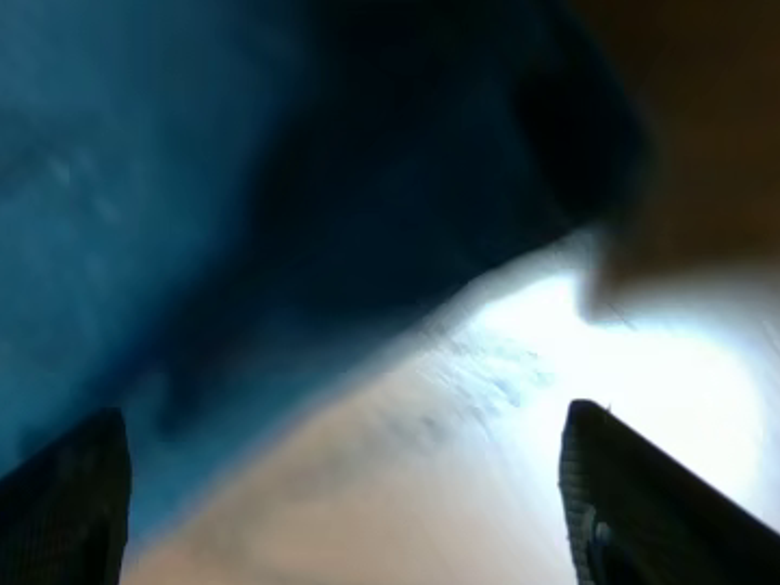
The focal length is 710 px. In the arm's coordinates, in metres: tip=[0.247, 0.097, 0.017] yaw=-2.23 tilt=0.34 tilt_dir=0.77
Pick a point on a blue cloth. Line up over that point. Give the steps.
Blue cloth: at (94, 141)
Where the gripper would land: (398, 346)
Error right in the image ≈ -0.059 m
Error up in the image ≈ 0.030 m
Image right, in the arm's axes = (cos(yaw), sin(yaw)) = (cos(-2.23), sin(-2.23)) = (-0.612, -0.790)
Image up, in the arm's axes = (-sin(yaw), cos(yaw)) = (0.790, -0.612)
Move = error right × image right + error up × image up = -0.059 × (-0.612, -0.790) + 0.030 × (0.790, -0.612) = (0.060, 0.028) m
Target = tip + move = (0.247, 0.097) + (0.060, 0.028) = (0.307, 0.125) m
Distance to move = √(0.060² + 0.028²) = 0.066 m
Lined up before moving (within 0.02 m)? 0.066 ≥ 0.02, so no
